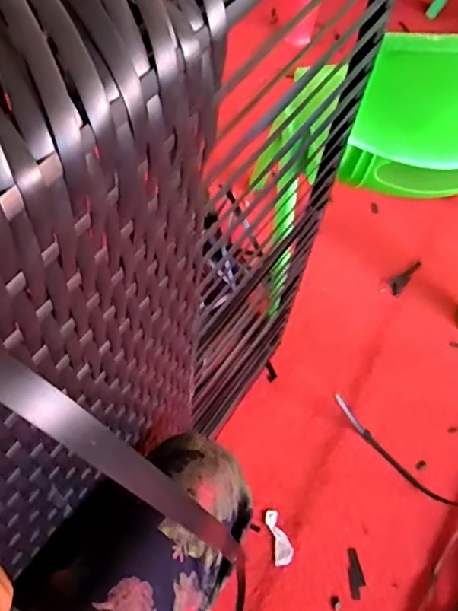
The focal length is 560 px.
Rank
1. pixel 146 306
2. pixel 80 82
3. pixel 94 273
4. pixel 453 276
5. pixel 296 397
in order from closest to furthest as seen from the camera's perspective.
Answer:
1. pixel 80 82
2. pixel 94 273
3. pixel 146 306
4. pixel 296 397
5. pixel 453 276

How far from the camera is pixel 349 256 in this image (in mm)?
979

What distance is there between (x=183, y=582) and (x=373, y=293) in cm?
65.4

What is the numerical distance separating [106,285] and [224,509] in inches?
9.91

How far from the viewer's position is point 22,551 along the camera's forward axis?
0.36m

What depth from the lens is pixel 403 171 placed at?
0.70 m

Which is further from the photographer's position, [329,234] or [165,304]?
[329,234]

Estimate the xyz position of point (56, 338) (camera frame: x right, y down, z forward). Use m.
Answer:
(-0.079, 0.015, 0.251)

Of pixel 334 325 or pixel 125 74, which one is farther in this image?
pixel 334 325

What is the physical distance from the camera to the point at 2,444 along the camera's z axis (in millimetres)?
261

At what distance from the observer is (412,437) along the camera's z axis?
2.773 ft

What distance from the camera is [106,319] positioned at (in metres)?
0.29

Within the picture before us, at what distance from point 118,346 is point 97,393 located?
0.111 ft

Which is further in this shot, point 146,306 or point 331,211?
point 331,211

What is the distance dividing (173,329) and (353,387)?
54.6 centimetres

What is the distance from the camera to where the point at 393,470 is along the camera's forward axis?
81.1cm

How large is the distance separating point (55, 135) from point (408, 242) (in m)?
0.95

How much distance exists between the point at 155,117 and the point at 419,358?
30.42 inches

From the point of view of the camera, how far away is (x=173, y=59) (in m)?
0.22

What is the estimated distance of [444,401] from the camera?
875mm

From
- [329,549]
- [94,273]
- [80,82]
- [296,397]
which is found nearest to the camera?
[80,82]

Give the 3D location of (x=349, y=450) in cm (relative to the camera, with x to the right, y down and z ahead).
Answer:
(17.6, 21.3, 81.8)

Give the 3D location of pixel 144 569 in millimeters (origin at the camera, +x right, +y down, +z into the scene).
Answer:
(-61, 189, 387)
